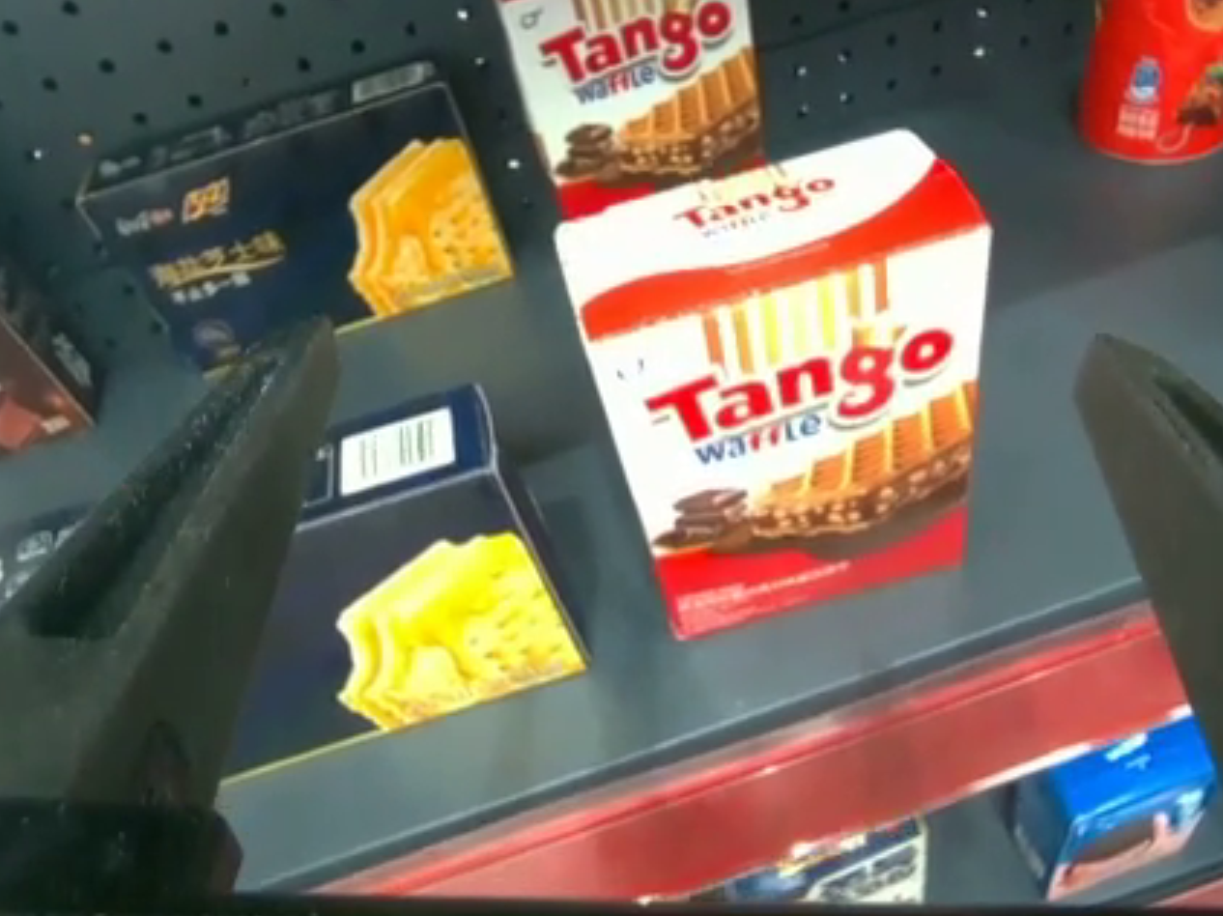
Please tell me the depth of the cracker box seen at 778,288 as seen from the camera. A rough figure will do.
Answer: 9 in
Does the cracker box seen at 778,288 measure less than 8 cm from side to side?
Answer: No
